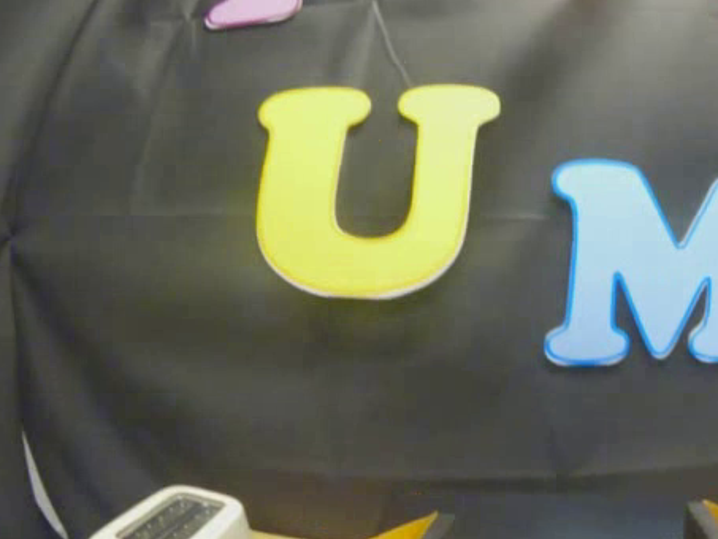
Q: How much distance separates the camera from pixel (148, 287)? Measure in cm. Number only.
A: 78.2
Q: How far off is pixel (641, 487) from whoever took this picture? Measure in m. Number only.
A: 0.606
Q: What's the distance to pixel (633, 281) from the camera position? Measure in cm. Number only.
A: 60.7
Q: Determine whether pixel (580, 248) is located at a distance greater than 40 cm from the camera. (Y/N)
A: Y
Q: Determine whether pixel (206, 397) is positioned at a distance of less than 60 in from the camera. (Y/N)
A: Y
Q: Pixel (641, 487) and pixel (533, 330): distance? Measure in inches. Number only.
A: 13.1
